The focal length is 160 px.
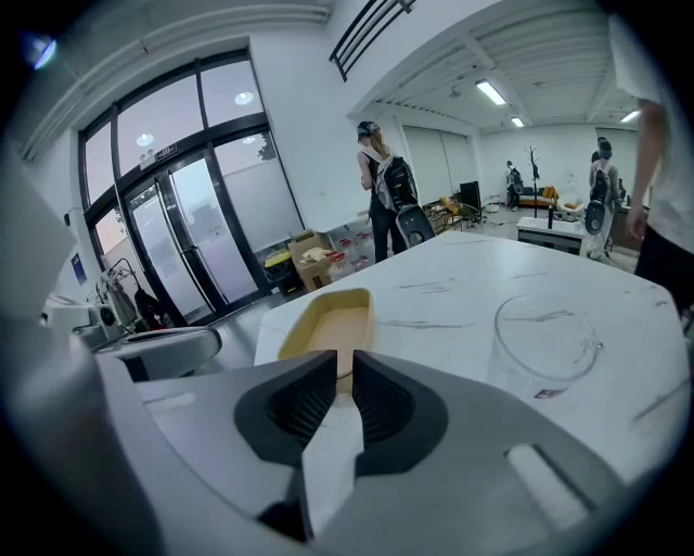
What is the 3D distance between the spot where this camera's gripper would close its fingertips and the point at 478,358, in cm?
17.9

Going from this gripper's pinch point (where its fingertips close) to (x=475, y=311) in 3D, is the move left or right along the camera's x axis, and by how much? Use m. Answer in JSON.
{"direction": "right", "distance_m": 0.209}

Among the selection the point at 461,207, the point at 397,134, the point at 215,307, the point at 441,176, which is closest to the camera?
the point at 215,307

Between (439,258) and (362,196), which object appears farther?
(362,196)

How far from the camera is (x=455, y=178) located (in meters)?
3.669

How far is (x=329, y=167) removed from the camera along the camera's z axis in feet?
7.415

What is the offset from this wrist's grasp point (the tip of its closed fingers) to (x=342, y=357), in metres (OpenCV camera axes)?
(-0.001, 0.072, 0.122)

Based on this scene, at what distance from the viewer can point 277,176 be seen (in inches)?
87.17

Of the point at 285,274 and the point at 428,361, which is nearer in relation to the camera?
the point at 428,361

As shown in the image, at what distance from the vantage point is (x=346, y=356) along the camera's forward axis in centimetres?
22.8

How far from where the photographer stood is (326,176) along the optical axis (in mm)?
2282

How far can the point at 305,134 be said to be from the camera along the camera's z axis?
197.5cm

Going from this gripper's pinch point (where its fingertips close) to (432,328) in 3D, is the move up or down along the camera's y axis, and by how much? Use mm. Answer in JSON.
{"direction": "down", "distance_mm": 29}

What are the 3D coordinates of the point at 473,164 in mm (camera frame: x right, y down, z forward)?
(3976, -3465, 3859)

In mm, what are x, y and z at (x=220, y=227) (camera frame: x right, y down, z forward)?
(-1898, -694, 2047)

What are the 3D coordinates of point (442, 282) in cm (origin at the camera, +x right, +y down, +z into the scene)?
(19.7, 1.8, 31.2)

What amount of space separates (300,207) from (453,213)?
317.9cm

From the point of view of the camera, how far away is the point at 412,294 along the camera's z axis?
0.311 m

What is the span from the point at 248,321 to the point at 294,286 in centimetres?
82.7

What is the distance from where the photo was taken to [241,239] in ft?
7.233

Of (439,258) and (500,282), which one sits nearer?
(500,282)

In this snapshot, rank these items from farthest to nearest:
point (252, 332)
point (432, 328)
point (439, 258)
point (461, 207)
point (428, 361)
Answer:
point (461, 207) > point (252, 332) > point (439, 258) > point (432, 328) > point (428, 361)

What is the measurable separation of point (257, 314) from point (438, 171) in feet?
16.049

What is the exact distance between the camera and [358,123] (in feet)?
7.341

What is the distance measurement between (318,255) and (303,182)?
1233 millimetres

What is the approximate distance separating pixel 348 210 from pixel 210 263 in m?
2.339

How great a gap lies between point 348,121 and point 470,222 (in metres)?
3.375
